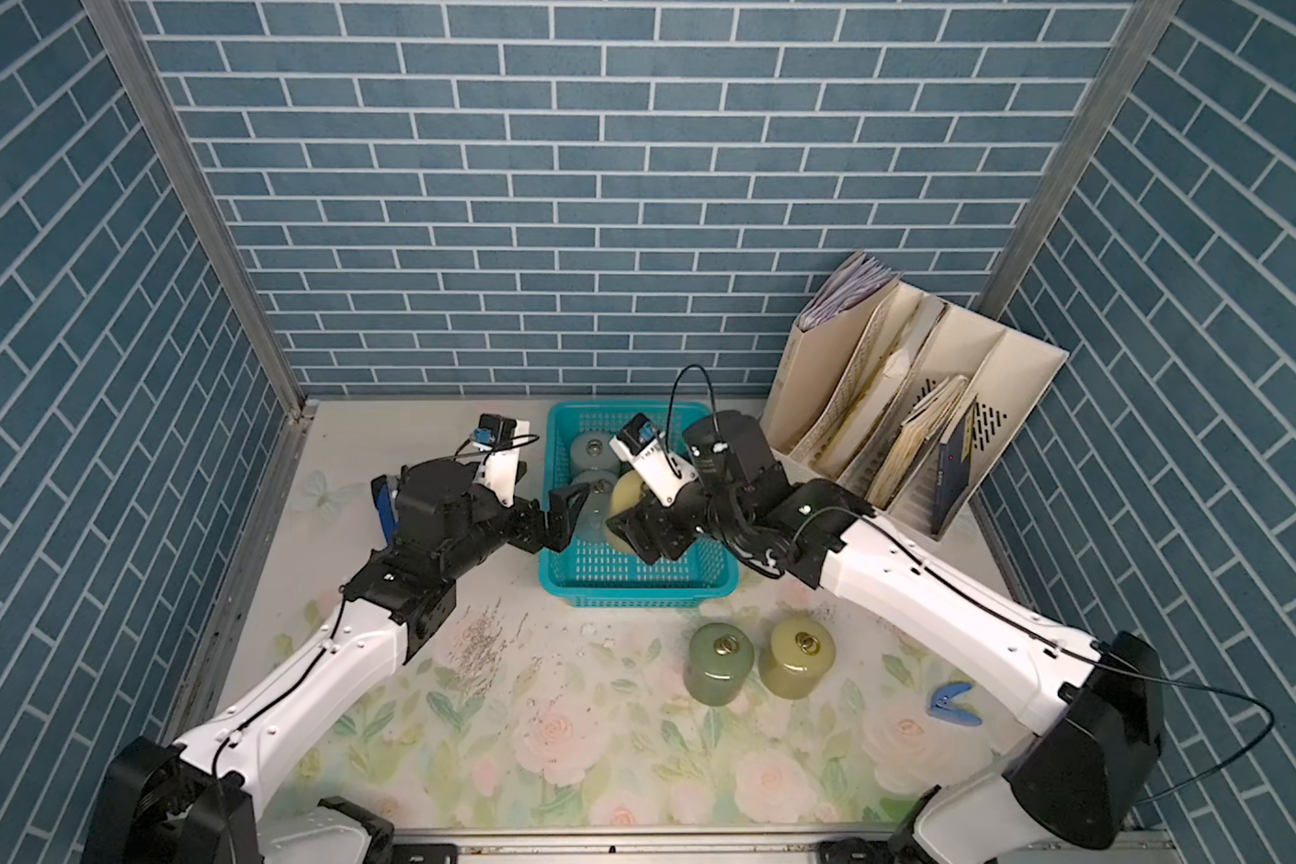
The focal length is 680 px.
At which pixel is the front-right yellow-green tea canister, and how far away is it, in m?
(796, 658), 0.839 m
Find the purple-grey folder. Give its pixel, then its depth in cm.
(862, 275), 99.1 cm
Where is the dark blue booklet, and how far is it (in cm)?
(953, 477), 97.8 cm
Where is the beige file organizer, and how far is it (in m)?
(909, 392), 1.097 m
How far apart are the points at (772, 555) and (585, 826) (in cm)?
45.0
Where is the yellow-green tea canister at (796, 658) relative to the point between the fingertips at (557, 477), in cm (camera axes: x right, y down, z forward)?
29.4, 22.6, 4.2
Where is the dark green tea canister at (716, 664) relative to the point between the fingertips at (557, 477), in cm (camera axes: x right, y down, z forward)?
19.5, 23.3, 4.3
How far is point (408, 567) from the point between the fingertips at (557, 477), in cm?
22.4
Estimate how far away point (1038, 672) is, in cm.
44.5
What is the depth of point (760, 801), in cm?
81.6
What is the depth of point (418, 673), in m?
0.91
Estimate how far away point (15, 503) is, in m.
0.66
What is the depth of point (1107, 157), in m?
0.88
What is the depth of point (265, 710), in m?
0.47
